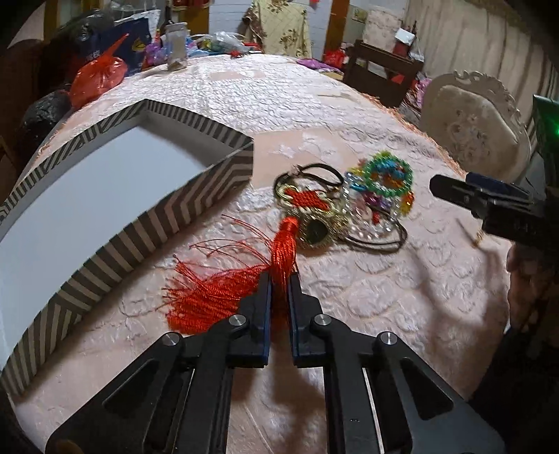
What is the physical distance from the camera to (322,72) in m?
1.94

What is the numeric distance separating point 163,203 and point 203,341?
0.280 feet

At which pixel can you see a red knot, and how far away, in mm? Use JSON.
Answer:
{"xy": [307, 200], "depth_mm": 164}

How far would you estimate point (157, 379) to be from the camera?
0.05 m

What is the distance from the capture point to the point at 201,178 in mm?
133

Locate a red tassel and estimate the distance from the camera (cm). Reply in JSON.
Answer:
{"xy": [209, 293], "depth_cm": 12.1}

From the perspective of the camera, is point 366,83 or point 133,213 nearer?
point 133,213

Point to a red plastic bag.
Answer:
(96,80)

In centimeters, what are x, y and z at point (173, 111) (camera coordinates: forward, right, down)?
(21.2, -12.4, -14.2)

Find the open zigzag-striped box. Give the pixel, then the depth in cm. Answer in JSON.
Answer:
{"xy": [195, 195], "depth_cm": 13.9}

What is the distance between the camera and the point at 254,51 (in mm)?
696

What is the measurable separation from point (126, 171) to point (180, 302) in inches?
6.35

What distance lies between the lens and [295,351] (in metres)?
0.07

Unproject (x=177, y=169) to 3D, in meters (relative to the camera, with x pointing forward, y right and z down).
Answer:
(0.190, -0.097, -0.057)

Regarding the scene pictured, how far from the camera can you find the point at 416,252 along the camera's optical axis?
0.520ft

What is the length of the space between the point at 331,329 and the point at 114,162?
0.887 ft

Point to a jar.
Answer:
(176,45)

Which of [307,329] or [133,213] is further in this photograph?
[133,213]

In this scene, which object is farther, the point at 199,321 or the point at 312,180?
the point at 312,180

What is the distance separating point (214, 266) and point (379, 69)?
4.07m

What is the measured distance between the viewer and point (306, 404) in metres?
0.09

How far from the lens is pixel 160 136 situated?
228 millimetres
